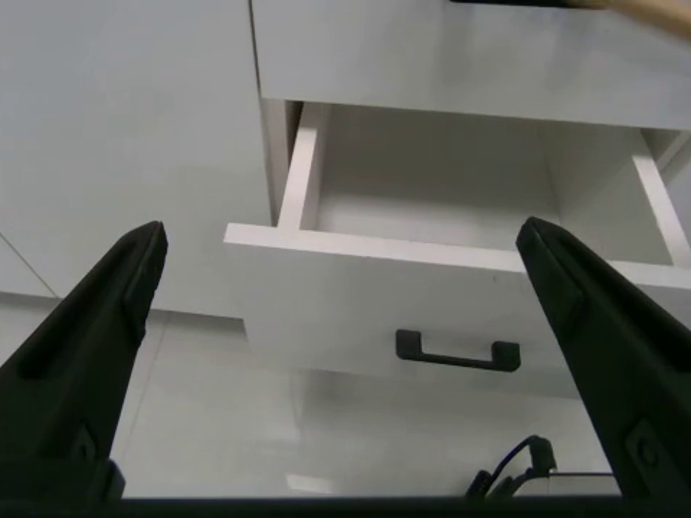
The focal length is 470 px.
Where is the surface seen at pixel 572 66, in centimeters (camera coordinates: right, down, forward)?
(16.3, -13.9, 34.9)

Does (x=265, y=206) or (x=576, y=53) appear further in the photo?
(x=265, y=206)

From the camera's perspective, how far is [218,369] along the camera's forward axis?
2.794 feet

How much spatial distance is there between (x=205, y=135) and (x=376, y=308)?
214mm

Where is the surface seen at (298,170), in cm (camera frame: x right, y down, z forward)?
(-4.7, -8.7, 46.0)

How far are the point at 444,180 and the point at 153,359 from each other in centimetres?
61.3

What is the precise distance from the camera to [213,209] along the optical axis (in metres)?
0.47

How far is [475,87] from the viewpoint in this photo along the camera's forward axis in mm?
363

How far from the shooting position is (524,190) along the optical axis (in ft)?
2.12

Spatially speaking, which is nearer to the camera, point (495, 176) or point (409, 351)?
point (409, 351)

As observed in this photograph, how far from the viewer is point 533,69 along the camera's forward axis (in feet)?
1.15

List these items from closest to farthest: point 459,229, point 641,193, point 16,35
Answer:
point 16,35 < point 641,193 < point 459,229

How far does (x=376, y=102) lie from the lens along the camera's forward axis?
1.230ft

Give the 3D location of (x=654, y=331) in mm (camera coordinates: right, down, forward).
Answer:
(64, 15, 100)

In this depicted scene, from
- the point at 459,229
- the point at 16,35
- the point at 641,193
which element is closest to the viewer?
the point at 16,35

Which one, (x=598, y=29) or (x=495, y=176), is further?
(x=495, y=176)

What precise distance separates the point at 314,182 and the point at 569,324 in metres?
0.42

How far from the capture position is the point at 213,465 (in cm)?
76.3

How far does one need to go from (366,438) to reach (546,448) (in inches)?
11.02

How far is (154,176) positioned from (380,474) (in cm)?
58.7

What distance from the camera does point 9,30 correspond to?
32.2 cm

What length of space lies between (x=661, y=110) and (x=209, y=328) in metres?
0.77

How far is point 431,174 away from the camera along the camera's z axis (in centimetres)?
65.6
